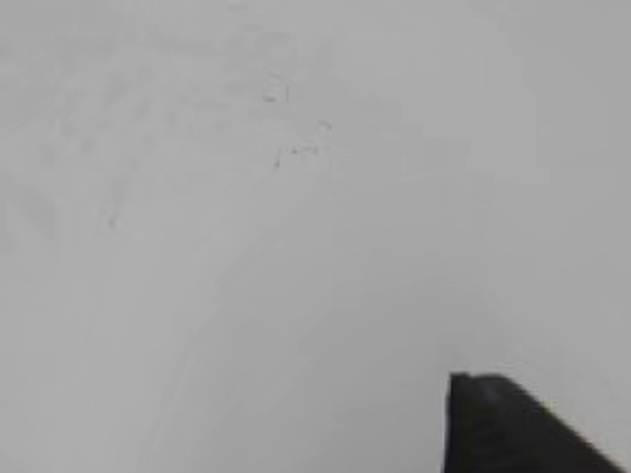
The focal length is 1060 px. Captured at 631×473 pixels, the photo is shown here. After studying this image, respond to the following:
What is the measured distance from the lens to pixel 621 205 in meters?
0.46

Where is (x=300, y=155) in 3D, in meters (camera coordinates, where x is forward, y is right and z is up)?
(0.460, -0.007, 0.035)

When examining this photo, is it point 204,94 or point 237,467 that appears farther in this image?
point 204,94

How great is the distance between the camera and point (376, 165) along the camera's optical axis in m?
0.46

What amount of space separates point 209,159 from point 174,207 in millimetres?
30

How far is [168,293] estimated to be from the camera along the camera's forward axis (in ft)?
1.35

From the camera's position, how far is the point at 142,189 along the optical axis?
1.451 ft

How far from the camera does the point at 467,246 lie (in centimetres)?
43.7

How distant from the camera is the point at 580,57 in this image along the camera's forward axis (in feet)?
1.66

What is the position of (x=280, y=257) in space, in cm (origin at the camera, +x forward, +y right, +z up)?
(42.7, -1.4, -0.8)

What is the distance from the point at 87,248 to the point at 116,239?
1.2cm

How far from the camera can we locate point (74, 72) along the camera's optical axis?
48.1 centimetres

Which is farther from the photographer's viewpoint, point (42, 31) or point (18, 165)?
point (42, 31)

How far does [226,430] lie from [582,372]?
0.438 feet

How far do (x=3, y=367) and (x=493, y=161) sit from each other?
0.729 ft

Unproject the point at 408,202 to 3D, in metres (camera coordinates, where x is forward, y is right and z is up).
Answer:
(0.449, 0.038, 0.014)

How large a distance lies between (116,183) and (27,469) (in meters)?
0.13

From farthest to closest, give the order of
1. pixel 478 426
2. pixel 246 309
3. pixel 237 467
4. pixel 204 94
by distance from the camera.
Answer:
1. pixel 204 94
2. pixel 246 309
3. pixel 237 467
4. pixel 478 426

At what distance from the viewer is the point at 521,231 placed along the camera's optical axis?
1.459 feet

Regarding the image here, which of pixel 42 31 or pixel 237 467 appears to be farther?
pixel 42 31

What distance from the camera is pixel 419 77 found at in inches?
19.42

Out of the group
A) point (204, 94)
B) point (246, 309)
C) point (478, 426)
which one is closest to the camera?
point (478, 426)

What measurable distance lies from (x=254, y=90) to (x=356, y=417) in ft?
0.55
